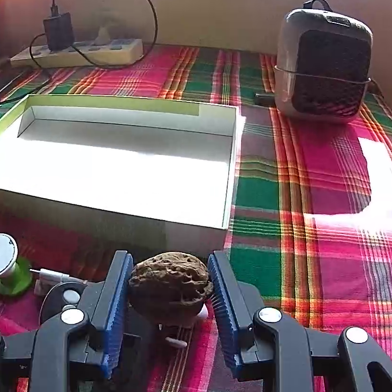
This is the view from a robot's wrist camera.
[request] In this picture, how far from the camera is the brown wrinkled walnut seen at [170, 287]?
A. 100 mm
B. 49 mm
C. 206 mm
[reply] A.
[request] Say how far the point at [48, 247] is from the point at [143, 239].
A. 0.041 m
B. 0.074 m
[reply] B.
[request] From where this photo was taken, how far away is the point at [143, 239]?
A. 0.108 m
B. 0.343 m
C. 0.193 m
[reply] C.
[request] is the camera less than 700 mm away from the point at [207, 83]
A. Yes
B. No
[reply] A.
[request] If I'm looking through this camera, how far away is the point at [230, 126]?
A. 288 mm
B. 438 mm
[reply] A.
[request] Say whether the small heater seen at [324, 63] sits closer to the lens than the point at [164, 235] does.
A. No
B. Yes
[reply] A.
